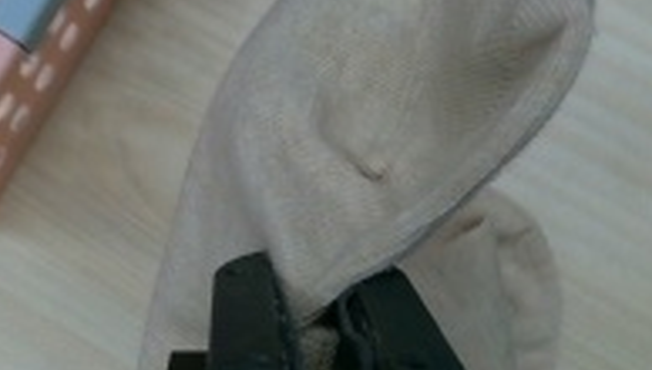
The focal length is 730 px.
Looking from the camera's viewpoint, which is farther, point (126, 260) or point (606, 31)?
point (606, 31)

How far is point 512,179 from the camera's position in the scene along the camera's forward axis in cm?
25.6

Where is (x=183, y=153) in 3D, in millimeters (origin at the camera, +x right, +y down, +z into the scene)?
(-49, -11, 248)

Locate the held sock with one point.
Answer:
(388,119)

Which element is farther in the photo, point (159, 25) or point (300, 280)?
point (159, 25)

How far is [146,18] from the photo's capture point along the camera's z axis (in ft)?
0.832

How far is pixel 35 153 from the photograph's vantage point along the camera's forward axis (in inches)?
9.60

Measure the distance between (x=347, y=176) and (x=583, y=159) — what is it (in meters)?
0.188

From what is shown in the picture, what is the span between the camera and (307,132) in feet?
0.305

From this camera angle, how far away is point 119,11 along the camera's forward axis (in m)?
0.253

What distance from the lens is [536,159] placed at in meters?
0.258

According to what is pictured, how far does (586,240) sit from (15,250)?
19.3cm

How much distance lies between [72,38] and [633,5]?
18.7 centimetres

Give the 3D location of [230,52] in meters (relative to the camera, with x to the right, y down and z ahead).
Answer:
(-0.033, -0.045, 0.254)

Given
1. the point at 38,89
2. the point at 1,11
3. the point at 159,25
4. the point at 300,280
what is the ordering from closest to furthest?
the point at 300,280, the point at 1,11, the point at 38,89, the point at 159,25

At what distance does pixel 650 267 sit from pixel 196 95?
16.3 centimetres

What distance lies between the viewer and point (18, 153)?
236 mm

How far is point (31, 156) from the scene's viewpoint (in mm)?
244
